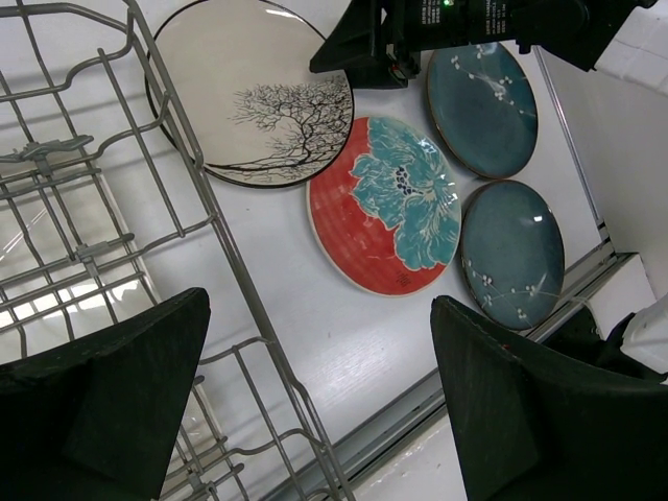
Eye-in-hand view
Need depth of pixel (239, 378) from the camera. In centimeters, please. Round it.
41 cm
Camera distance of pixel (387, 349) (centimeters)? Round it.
49 cm
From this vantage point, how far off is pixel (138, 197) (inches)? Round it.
15 in
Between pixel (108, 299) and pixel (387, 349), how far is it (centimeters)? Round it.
30 cm
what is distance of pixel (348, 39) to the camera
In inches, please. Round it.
16 in
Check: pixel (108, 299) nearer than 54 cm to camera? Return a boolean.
true
